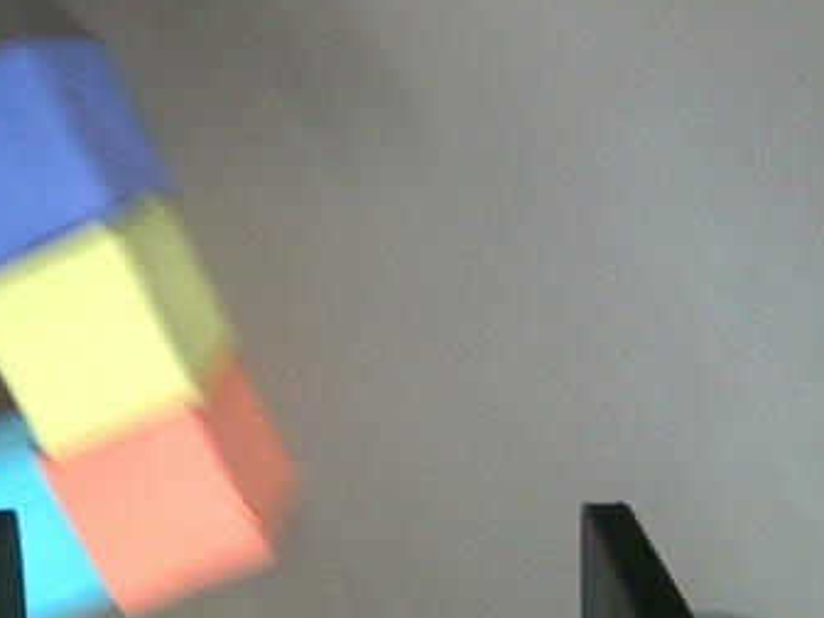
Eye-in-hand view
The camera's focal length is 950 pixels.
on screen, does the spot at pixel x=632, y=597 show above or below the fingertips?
Below.

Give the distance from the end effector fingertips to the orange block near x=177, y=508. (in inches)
Approximately 6.8 inches.

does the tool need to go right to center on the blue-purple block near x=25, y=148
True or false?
False.

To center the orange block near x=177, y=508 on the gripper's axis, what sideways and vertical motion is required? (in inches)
2.0 inches left / 2.8 inches down.

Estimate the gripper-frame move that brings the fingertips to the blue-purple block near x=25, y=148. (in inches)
3.9 inches left / 2.0 inches up / 5.9 inches forward.

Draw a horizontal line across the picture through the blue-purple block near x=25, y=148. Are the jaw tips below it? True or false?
True.

